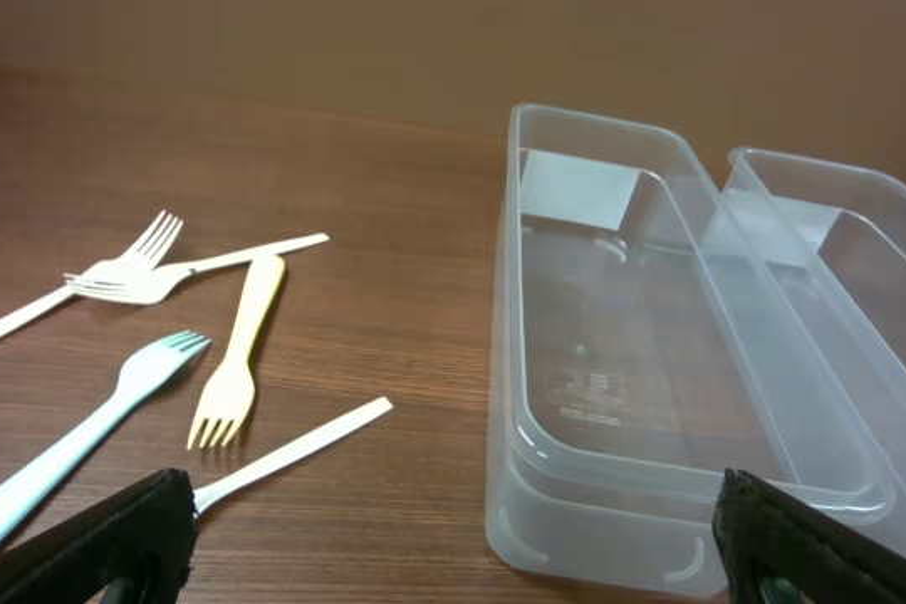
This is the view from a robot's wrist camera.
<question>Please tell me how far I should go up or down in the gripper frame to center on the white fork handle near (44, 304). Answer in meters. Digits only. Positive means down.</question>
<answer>0.067</answer>
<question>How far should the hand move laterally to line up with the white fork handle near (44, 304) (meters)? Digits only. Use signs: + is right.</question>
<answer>-0.241</answer>
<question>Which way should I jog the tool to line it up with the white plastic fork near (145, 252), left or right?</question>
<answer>left</answer>
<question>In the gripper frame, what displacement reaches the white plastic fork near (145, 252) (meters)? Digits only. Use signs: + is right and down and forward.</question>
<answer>(-0.206, 0.055, 0.264)</answer>
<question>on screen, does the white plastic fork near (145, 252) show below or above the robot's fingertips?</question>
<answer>above</answer>
